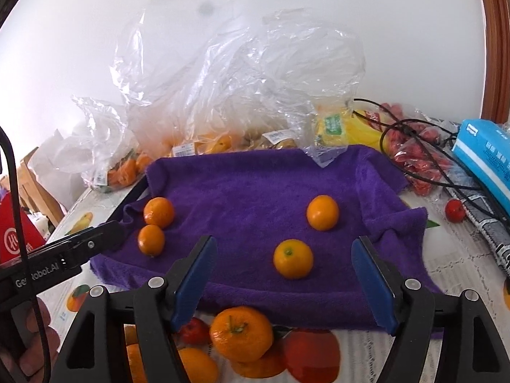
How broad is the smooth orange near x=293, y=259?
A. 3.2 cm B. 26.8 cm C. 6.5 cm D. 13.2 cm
A
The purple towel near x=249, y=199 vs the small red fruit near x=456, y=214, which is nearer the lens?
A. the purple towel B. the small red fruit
B
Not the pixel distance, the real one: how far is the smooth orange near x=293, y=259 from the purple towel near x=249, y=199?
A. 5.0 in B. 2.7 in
A
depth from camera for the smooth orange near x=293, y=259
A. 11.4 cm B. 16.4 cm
B
